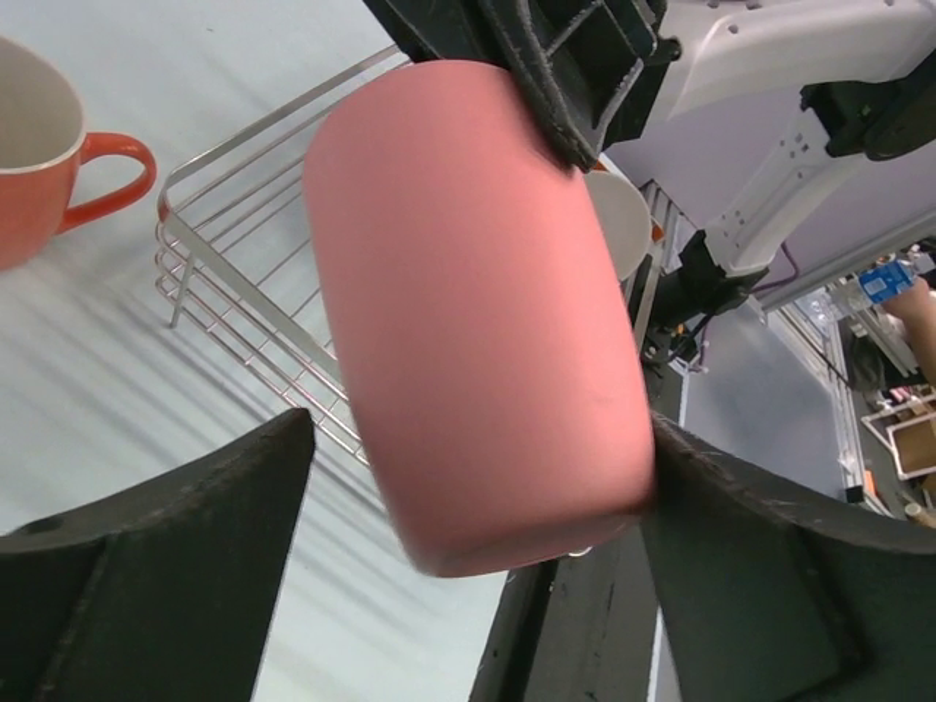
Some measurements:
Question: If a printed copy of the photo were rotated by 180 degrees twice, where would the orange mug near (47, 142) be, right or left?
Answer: Left

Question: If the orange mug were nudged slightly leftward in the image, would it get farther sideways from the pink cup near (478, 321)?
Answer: Yes

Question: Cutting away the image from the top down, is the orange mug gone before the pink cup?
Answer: Yes

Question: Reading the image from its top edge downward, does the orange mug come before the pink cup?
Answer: Yes

